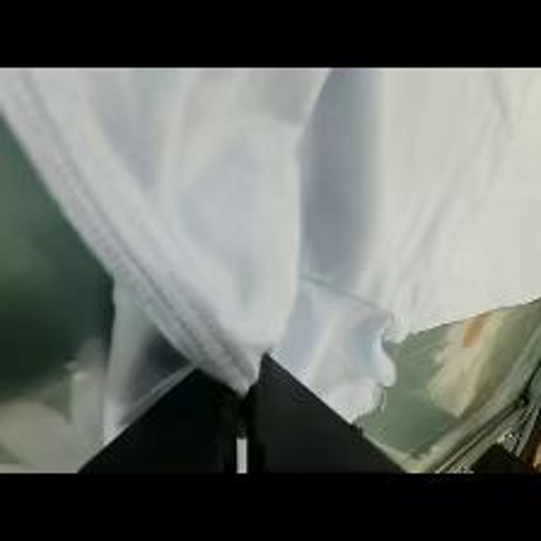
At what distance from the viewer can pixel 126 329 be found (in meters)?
0.15

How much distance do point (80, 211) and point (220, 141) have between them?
0.04 meters

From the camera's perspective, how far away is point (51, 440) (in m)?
0.16

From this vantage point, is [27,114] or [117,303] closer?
[27,114]

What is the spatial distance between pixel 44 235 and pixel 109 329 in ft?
0.12

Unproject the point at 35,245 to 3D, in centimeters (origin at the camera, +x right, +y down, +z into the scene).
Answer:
(-4.7, -0.8, 12.5)

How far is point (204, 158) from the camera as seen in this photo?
0.479 ft

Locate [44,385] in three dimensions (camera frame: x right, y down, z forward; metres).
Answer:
(-0.052, 0.027, 0.146)

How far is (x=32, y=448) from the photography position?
154 millimetres

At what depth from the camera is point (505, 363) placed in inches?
22.37

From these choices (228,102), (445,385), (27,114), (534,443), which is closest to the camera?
(27,114)

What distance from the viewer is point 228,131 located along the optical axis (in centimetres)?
14.8

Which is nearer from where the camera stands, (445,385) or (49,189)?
(49,189)

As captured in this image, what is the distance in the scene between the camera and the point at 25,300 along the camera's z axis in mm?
130

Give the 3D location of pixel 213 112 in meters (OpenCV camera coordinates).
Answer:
(-0.009, -0.041, 0.142)

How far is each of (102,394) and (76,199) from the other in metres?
0.06

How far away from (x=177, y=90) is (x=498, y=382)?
550 mm

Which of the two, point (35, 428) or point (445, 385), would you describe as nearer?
point (35, 428)

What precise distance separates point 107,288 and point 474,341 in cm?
35.8

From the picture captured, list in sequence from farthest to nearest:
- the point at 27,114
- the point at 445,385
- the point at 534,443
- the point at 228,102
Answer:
the point at 534,443, the point at 445,385, the point at 228,102, the point at 27,114

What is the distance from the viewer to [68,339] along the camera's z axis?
0.14 meters

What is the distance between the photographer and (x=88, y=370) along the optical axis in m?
0.15

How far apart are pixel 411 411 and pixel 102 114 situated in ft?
1.11
